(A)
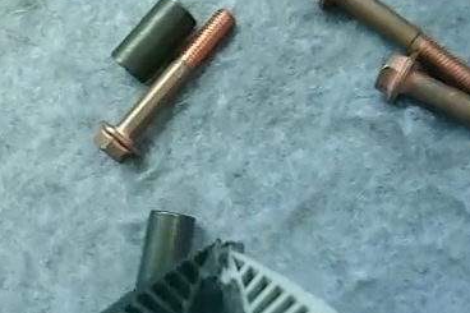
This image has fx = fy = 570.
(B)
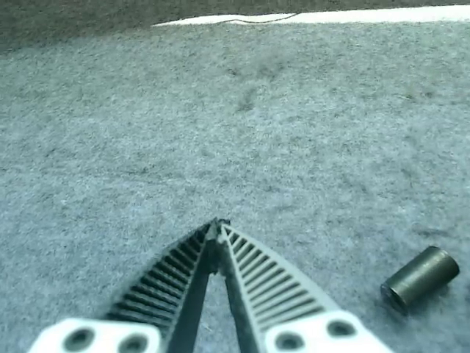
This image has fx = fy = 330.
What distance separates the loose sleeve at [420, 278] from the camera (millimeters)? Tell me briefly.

Approximately 157 millimeters.

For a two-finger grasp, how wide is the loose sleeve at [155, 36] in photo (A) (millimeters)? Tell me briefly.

20 millimeters

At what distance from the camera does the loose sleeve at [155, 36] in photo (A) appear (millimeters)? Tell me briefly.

Roughly 230 millimeters.

